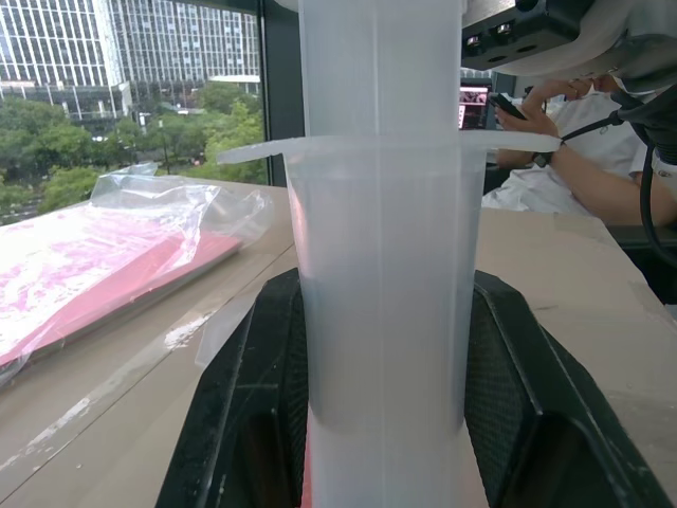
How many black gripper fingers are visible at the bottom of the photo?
Two fingers
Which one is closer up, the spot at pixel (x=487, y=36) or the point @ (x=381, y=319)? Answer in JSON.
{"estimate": "point @ (x=381, y=319)"}
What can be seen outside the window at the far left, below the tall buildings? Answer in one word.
Trees
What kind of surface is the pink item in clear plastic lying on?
A tan, cardboard-like surface
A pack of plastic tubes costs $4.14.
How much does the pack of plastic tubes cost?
The pack of plastic tubes costs $4.14.
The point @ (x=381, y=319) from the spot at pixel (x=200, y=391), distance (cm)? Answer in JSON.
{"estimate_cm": 3.2}
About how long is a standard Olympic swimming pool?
A standard Olympic swimming pool is 50 metres long.
